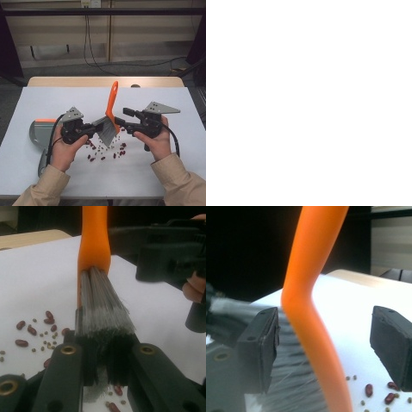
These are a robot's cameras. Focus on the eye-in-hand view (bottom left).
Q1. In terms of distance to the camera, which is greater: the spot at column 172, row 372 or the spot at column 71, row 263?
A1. Looks like the spot at column 71, row 263.

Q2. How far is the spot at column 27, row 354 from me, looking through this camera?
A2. Somewhere near 22.0 cm.

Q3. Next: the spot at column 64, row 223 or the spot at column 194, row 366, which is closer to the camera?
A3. The spot at column 194, row 366 sits closer.

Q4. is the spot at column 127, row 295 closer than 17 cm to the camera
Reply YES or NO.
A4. NO

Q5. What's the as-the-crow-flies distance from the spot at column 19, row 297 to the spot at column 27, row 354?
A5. Roughly 11.1 cm.

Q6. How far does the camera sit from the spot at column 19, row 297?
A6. 28.9 cm or so.

